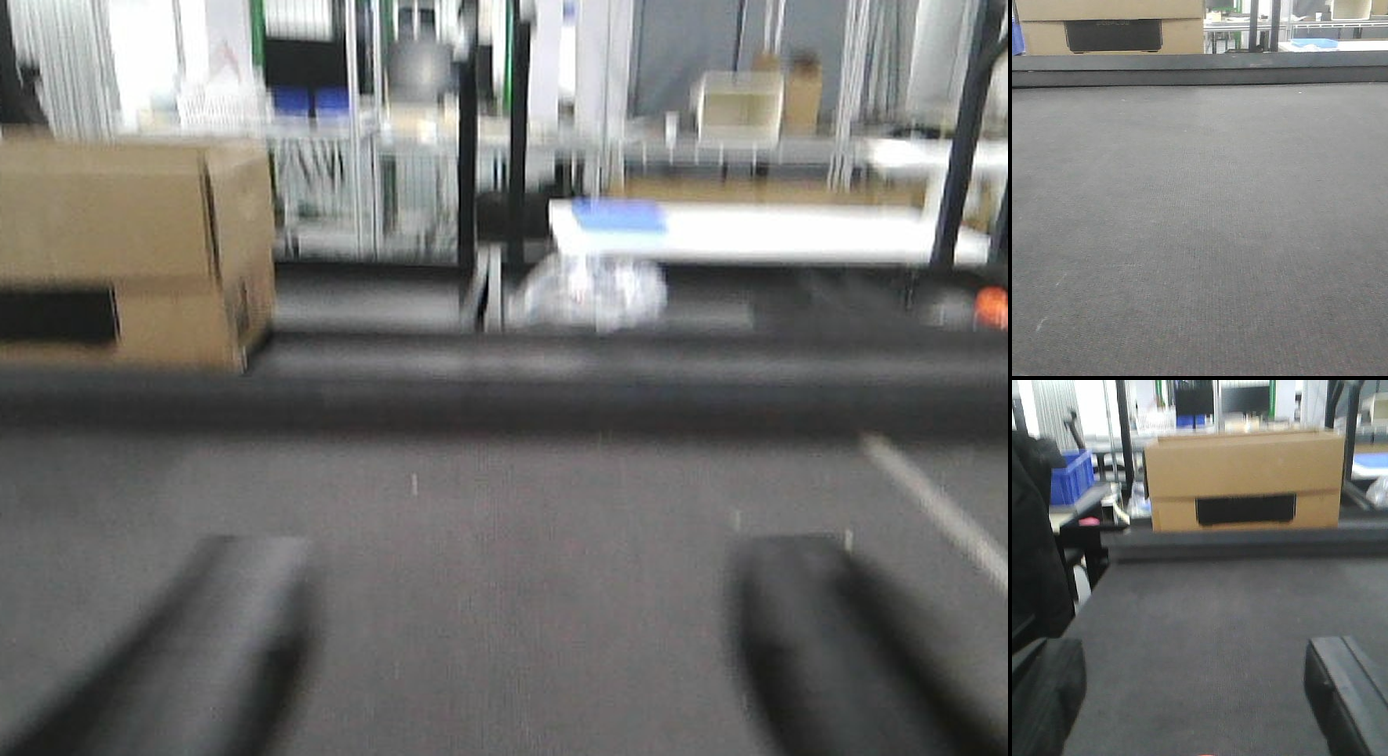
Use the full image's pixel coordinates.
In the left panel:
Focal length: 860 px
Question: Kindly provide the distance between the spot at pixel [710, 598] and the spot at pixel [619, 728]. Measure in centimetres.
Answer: 16.5 centimetres

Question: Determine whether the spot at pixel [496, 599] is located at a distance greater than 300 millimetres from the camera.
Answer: yes

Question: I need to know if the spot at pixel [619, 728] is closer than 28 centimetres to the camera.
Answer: no

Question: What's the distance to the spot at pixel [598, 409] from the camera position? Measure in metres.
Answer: 0.990 metres

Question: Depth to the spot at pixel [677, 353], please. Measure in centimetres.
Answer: 104.8 centimetres

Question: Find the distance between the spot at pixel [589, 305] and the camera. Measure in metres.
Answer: 1.553 metres

